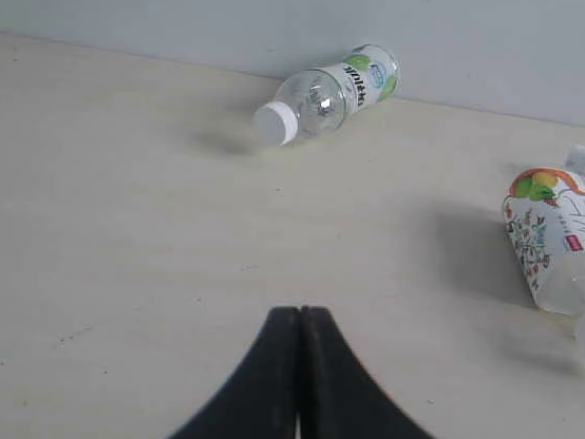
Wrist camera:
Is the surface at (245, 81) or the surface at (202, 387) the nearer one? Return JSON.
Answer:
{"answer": "surface at (202, 387)"}
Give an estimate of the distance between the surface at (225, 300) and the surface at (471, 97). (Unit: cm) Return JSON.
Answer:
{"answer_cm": 46.5}
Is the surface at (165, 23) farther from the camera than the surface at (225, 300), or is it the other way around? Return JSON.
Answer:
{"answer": "surface at (165, 23)"}
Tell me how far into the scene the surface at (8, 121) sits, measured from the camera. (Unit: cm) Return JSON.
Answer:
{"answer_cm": 48.3}
